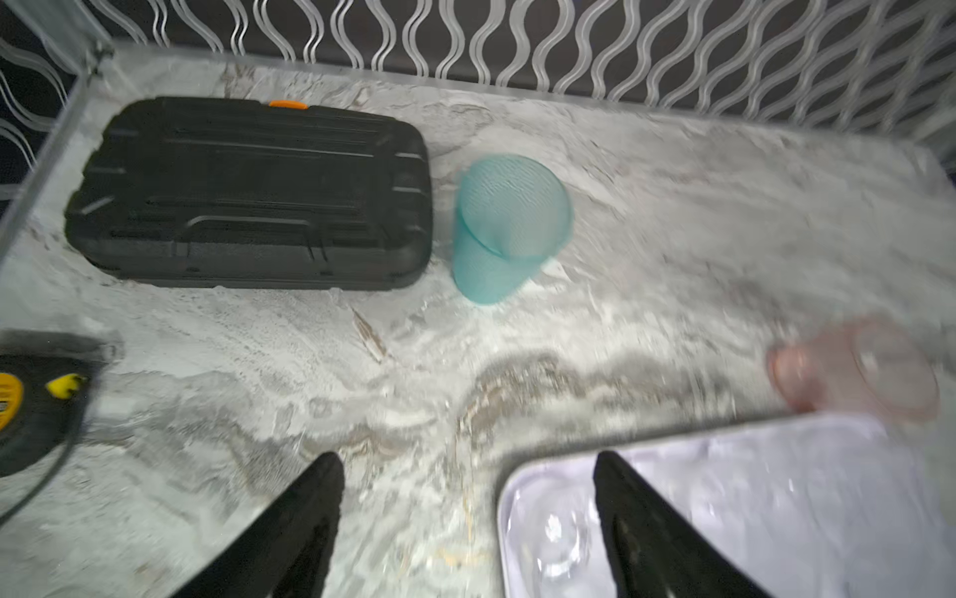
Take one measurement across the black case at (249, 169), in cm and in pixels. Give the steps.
Actual size ≈ 14.5 cm
Edges: (247, 287), (251, 100)
Apparent size = √((251 - 247)² + (287 - 100)²) = 187 px
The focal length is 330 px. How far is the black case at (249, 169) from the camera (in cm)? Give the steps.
Depth = focal length × actual size / apparent size = 330 × 14.5 / 187 = 25.6 cm
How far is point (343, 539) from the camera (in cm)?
23.4
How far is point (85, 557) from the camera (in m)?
0.211
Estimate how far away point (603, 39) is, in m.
0.413
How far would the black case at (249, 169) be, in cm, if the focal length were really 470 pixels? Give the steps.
Depth = focal length × actual size / apparent size = 470 × 14.5 / 187 = 36.4 cm
